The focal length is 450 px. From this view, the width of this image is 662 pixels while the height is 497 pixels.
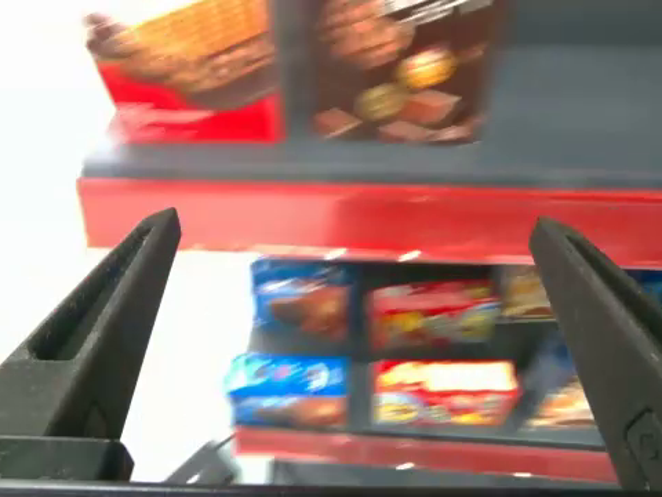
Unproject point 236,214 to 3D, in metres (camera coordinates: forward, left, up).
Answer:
(0.236, 0.050, 0.018)

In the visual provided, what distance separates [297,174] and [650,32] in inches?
10.61

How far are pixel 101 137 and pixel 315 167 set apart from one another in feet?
0.41

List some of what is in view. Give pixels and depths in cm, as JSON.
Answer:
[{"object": "cookie box", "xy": [395, 69], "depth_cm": 21.2}]

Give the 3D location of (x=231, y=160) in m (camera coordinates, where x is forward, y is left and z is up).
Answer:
(0.235, 0.052, 0.046)

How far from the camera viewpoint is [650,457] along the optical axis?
8.0cm

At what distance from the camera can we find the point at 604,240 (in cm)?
23.3

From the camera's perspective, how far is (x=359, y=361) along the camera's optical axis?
0.57 metres

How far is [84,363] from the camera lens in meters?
0.08

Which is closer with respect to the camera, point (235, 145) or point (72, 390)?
point (72, 390)

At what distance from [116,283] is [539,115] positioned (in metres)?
0.24

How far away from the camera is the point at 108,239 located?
0.804 ft

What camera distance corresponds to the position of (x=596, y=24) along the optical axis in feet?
1.03

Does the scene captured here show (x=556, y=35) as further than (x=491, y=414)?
No

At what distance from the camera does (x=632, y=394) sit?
3.36 inches

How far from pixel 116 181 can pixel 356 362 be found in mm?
399

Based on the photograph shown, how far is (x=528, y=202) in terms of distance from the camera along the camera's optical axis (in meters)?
0.23

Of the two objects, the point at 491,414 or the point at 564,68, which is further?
the point at 491,414
